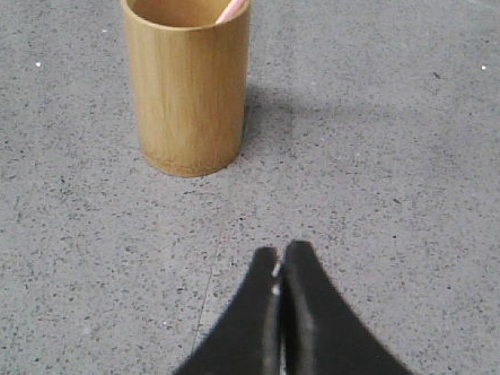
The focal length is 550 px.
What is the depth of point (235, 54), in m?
0.354
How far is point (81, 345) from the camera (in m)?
0.312
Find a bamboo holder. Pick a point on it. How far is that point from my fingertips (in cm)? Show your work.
Where the fingertips would meet: pixel (293, 287), depth: about 11.7 cm
Bamboo holder: pixel (189, 60), depth: about 33.6 cm
Ahead = object depth - fingertip depth = 33.6 - 11.7 = 21.9 cm
Right of the fingertips: about -5.8 cm
Down from the fingertips: about -7.7 cm
Total distance = sqrt(ahead^2 + right^2 + down^2) = sqrt(21.9^2 + (-5.8)^2 + (-7.7)^2) = 23.9 cm
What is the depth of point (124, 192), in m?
0.394
